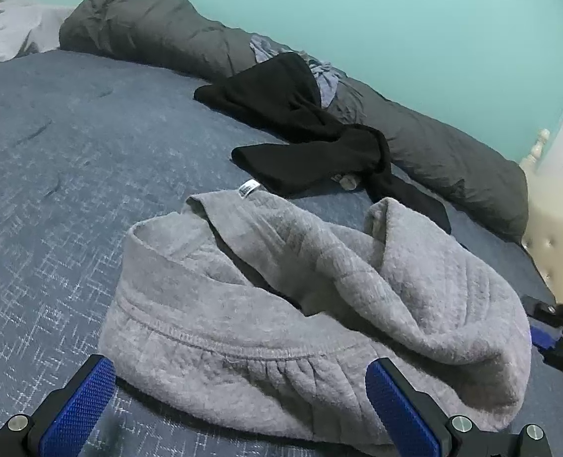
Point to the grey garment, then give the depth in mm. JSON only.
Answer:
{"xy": [263, 326], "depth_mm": 160}

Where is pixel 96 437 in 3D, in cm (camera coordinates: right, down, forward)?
(-10.2, 11.7, 11.9)

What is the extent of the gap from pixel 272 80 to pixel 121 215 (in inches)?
22.52

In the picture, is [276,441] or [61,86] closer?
[276,441]

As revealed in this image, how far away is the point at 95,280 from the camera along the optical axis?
19.6 cm

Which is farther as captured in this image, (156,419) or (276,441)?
(276,441)

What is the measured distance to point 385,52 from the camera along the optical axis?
3.275 feet

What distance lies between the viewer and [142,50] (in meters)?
0.704

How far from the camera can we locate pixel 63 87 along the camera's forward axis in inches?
18.06

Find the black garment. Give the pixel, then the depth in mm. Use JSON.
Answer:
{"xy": [288, 127], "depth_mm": 623}

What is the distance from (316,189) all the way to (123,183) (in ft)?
1.031

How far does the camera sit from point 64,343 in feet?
0.489

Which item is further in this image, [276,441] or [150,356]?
[276,441]

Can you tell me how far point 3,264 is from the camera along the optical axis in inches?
6.27

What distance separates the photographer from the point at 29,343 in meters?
0.135

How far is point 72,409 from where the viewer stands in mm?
59

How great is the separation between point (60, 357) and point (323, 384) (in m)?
0.161

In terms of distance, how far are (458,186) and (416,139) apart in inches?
8.83

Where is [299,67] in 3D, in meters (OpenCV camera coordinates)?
(0.059, -0.429, 0.736)

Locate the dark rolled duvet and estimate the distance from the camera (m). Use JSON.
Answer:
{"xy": [164, 33], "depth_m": 0.686}
